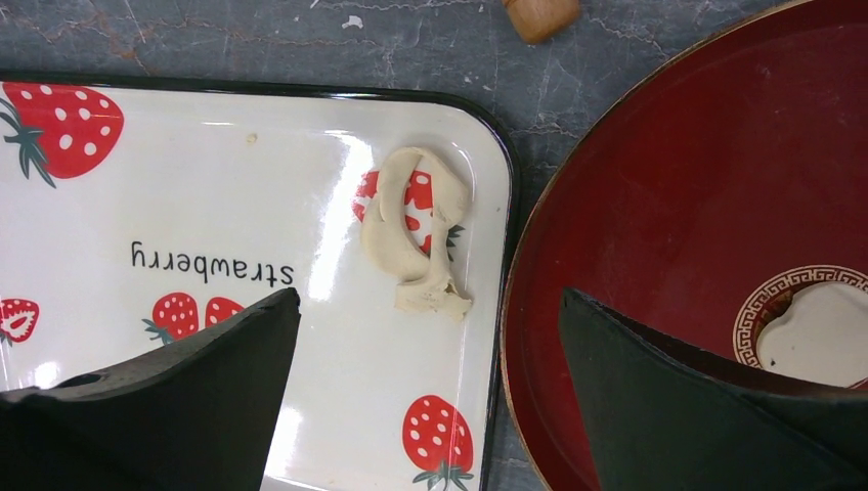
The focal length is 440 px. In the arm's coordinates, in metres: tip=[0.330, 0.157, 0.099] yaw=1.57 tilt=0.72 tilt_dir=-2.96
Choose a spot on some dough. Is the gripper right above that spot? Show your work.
Dough: pixel (426, 292)
Going straight down, the gripper lands at: (456, 250)
Gap right in the picture ≈ -0.015 m
Gap up in the picture ≈ -0.021 m
Picture right, in the arm's axes = (cos(yaw), sin(yaw)) = (cos(1.57), sin(1.57)) = (0.001, 1.000)
Picture up, in the arm's axes = (-sin(yaw), cos(yaw)) = (-1.000, 0.001)
Move = gap right × picture right + gap up × picture up = -0.015 × (0.001, 1.000) + (-0.021) × (-1.000, 0.001) = (0.021, -0.015) m
Goal = tip + move = (0.330, 0.157) + (0.021, -0.015) = (0.351, 0.142) m
Distance to move = √(0.021² + (-0.015)²) = 0.026 m
Lined up (within 0.02 m)? 0.026 ≥ 0.02, so no
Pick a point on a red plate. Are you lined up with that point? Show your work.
Red plate: pixel (700, 214)
Going straight down, the gripper lands at: (456, 250)
Gap right in the picture ≈ 0.118 m
Gap up in the picture ≈ 0.021 m
Picture right, in the arm's axes = (cos(yaw), sin(yaw)) = (cos(1.57), sin(1.57)) = (0.001, 1.000)
Picture up, in the arm's axes = (-sin(yaw), cos(yaw)) = (-1.000, 0.001)
Move = gap right × picture right + gap up × picture up = 0.118 × (0.001, 1.000) + 0.021 × (-1.000, 0.001) = (-0.021, 0.118) m
Goal = tip + move = (0.330, 0.157) + (-0.021, 0.118) = (0.309, 0.275) m
Distance to move = √((-0.021)² + 0.118²) = 0.120 m
Lined up (within 0.02 m)? 0.120 ≥ 0.02, so no
